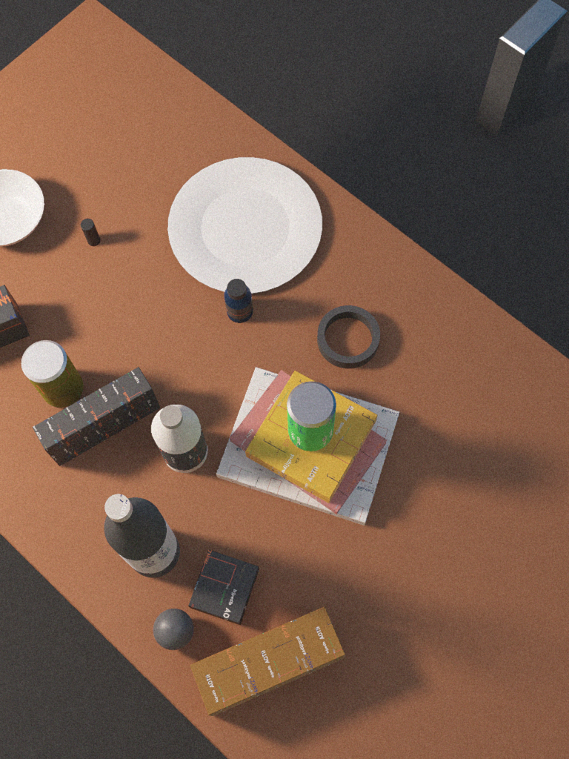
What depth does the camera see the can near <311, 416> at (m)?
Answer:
~1.27 m
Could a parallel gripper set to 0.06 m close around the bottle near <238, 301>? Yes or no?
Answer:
Yes
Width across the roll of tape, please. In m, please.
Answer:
~0.10 m
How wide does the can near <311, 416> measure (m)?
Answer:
~0.06 m
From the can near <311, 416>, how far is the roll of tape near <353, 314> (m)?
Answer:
~0.30 m
